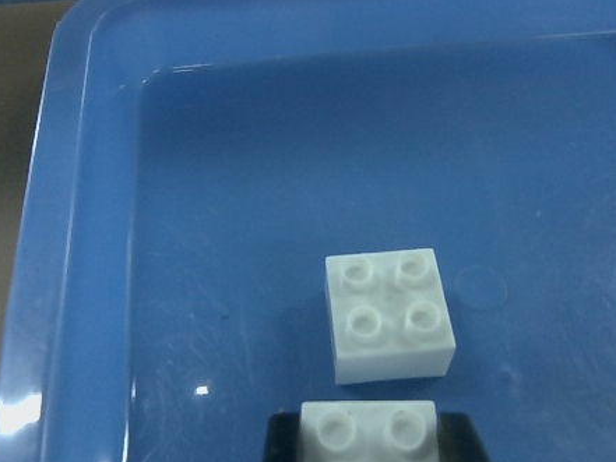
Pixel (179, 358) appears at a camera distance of 19.3 cm.
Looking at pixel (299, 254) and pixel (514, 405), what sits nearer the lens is pixel (514, 405).
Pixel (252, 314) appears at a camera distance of 20.1 cm.
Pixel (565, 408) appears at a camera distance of 18.3 cm.
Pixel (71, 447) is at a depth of 16.1 cm.
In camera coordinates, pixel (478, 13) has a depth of 26.3 cm.
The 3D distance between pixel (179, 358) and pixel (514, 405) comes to 9.8 cm.
